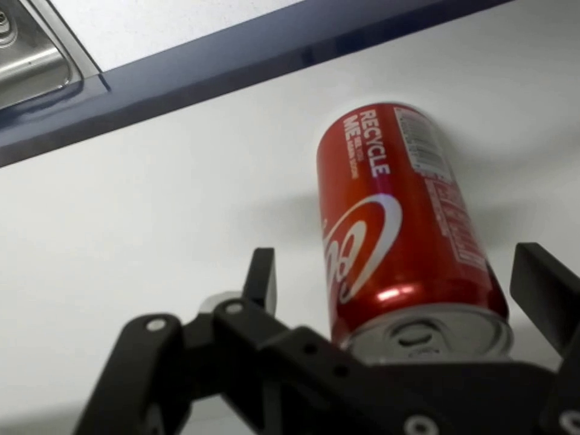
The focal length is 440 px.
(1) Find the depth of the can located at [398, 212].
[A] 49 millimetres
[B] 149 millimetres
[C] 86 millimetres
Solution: [B]
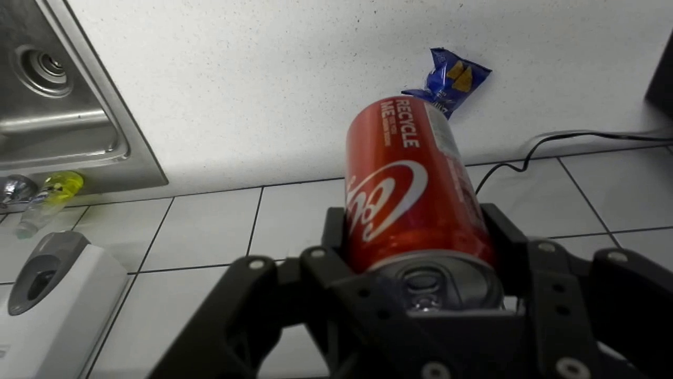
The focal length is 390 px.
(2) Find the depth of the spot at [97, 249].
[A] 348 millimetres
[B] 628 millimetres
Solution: [B]
